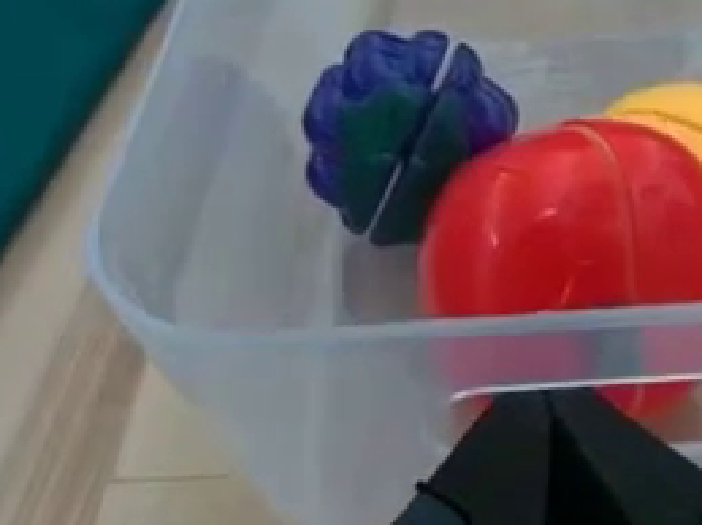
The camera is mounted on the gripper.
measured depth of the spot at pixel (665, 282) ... 6 inches
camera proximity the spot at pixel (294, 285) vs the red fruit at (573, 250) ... the red fruit at (573, 250)
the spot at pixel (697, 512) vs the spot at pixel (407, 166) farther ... the spot at pixel (407, 166)
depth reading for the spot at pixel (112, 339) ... 9 inches
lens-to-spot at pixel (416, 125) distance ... 7 inches
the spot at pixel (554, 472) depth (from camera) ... 3 inches
